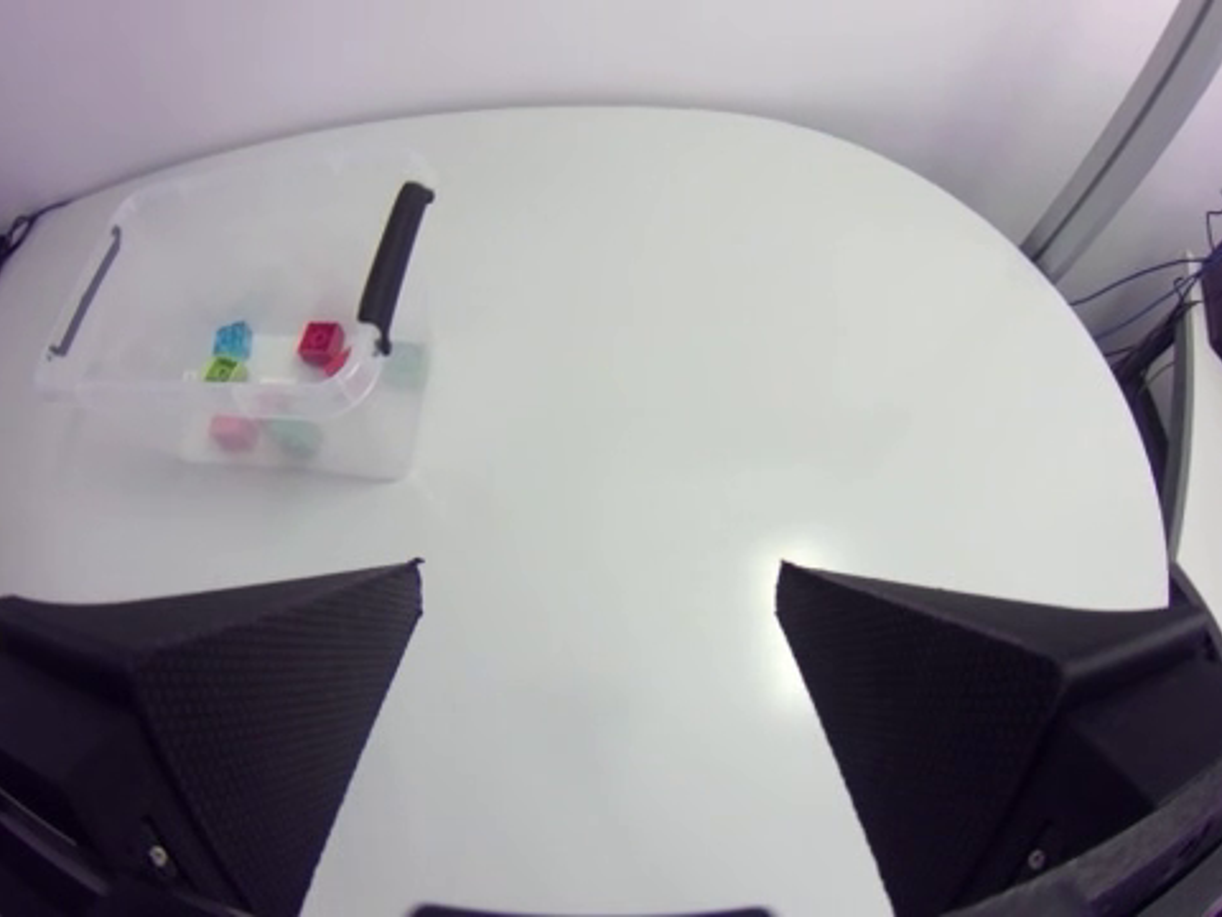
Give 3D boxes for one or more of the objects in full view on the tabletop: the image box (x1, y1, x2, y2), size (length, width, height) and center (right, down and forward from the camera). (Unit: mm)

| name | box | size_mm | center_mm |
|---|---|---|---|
| clear plastic storage box | [36, 153, 435, 479] | [387, 199, 182] | [-303, -85, 357] |

